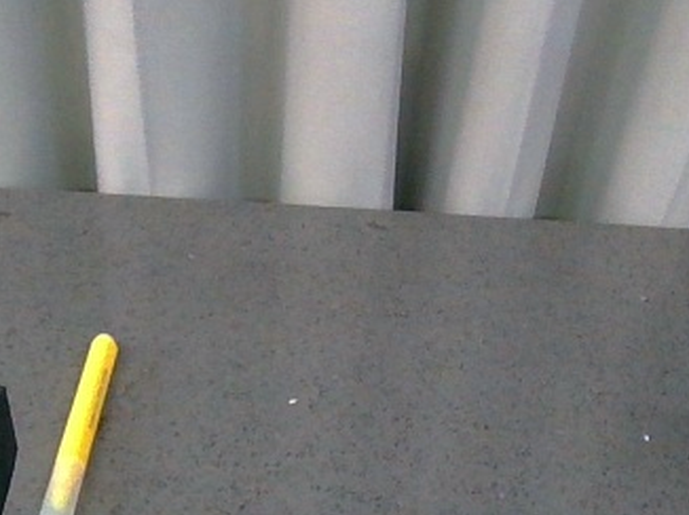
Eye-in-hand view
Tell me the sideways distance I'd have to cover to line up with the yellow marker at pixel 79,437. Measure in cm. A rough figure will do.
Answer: left: 10 cm
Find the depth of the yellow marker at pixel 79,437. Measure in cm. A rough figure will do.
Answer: 43 cm
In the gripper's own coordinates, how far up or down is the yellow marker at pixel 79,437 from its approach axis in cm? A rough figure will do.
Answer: down: 23 cm
